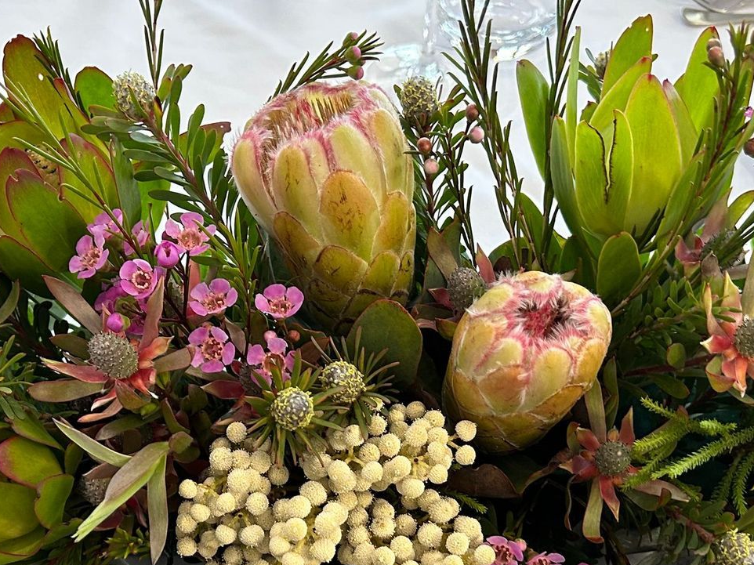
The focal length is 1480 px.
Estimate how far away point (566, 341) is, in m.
0.567
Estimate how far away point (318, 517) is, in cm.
57.5
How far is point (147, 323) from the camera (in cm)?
57.8
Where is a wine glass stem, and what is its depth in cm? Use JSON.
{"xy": [432, 14], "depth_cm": 115.4}
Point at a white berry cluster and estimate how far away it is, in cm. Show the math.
Pixel: (330, 526)
Endpoints: (185, 556), (474, 520)
Span in the image = sqrt((474 - 185)^2 + (556 - 520)^2) = 291 px
Actual span: about 11.6 cm
Distance from the camera = focal length * actual span / span in the image = 1480 * 11.6 / 291 = 59.0 cm
